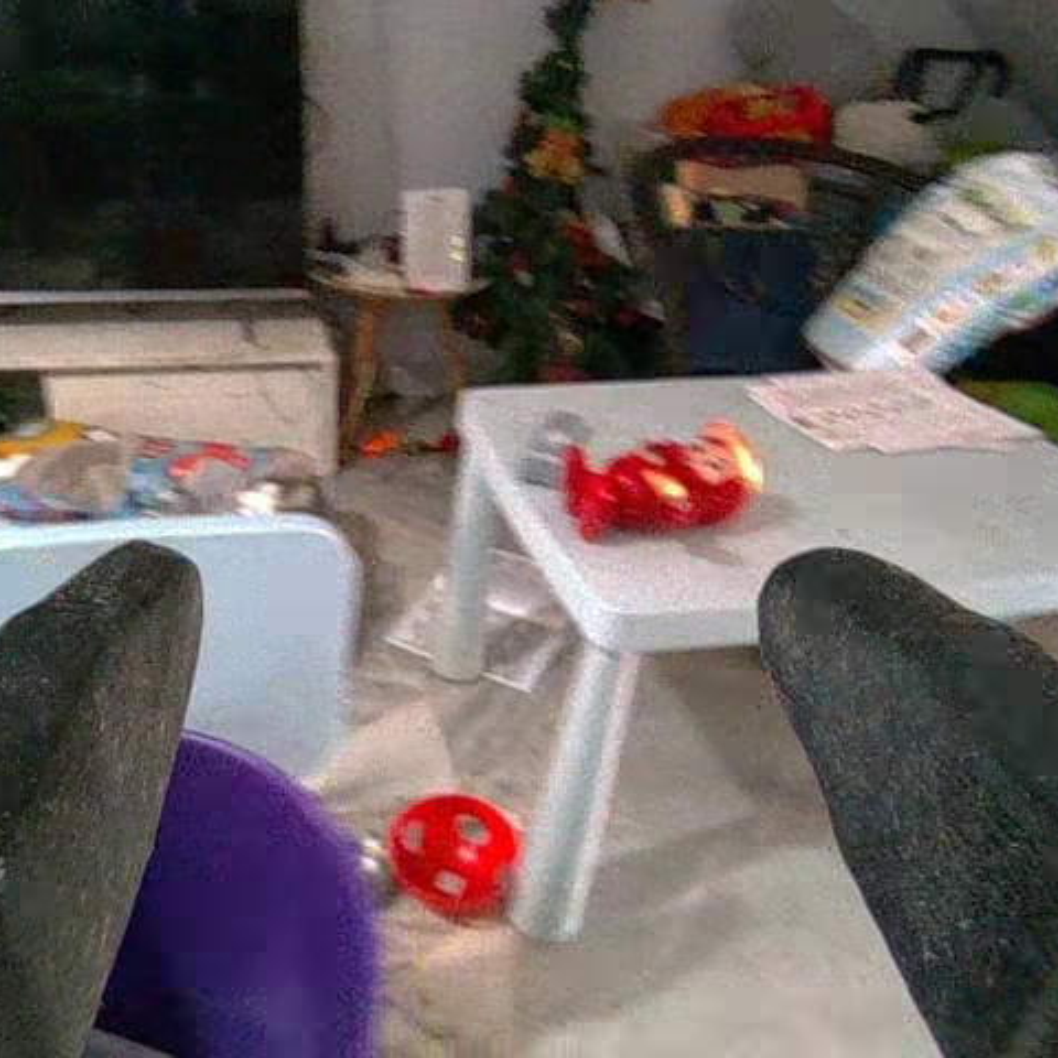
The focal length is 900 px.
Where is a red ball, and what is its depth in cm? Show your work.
Pixel: (455, 851)
Edges: (388, 830), (510, 875)
Size in pixels = sqrt((510 - 388)**2 + (875 - 830)**2) = 130 px
Real size ~ 15.0 cm
Distance = focal length * real size / size in pixels = 900 * 15.0 / 130 = 103.8 cm
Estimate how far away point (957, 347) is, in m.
1.298
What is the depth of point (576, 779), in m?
0.898
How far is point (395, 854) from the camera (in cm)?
103.9
